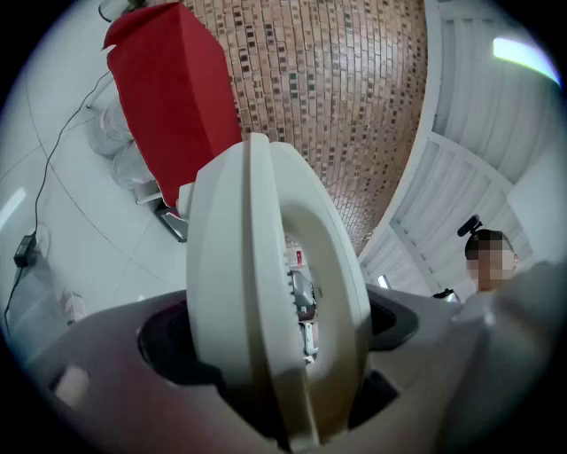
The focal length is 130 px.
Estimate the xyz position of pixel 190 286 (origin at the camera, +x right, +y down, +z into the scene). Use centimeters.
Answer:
(-4.8, 3.2, 5.6)

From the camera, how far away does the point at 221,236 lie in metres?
0.062

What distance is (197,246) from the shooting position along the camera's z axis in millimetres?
61

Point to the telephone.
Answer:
(267,292)

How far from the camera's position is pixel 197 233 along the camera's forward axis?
63 mm

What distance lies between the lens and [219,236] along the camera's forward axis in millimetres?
62

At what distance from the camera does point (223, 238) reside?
2.42 inches

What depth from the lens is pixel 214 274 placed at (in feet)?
0.188

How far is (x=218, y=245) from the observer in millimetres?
61

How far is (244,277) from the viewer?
5.7cm
